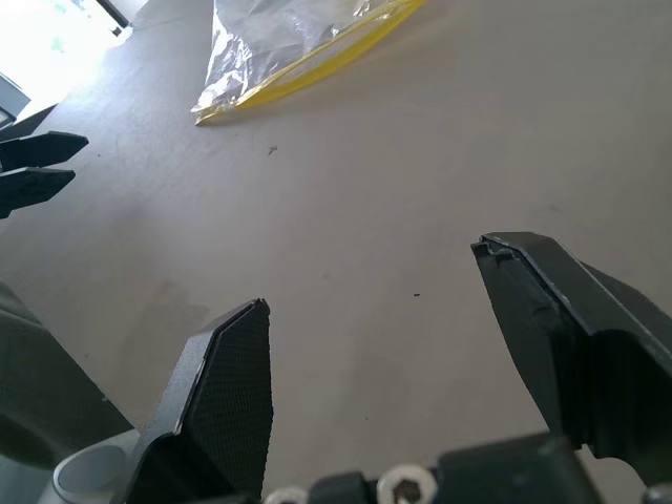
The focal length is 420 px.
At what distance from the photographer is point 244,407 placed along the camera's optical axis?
79mm

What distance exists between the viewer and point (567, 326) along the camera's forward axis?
0.062 m

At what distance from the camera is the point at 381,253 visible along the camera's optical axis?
200 mm

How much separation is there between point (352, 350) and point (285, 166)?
0.150 meters

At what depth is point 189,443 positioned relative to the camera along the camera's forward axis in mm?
62

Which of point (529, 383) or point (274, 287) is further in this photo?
point (274, 287)

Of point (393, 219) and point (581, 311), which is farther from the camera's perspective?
point (393, 219)

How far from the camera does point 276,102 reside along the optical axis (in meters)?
0.324

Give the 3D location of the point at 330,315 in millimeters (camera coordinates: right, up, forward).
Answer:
(0, -29, 187)

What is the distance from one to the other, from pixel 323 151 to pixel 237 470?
0.224m

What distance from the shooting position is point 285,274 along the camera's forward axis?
0.216 metres

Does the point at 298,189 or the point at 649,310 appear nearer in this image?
the point at 649,310

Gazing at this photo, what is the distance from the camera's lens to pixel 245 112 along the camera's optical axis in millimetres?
334

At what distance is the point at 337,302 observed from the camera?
0.190 m

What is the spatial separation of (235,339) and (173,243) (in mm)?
204

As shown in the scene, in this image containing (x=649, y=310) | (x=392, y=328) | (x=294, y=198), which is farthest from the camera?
(x=294, y=198)

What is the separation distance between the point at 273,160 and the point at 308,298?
12.4 centimetres

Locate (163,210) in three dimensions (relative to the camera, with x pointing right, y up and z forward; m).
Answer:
(-0.119, 0.029, 0.295)

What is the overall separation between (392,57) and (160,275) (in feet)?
0.708

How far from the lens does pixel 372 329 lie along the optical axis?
0.566 feet

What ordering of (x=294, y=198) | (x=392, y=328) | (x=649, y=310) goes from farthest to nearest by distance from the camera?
(x=294, y=198)
(x=392, y=328)
(x=649, y=310)

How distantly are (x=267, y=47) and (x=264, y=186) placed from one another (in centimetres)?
13.5

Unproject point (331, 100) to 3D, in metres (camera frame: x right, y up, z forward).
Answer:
(0.001, 0.110, 0.298)
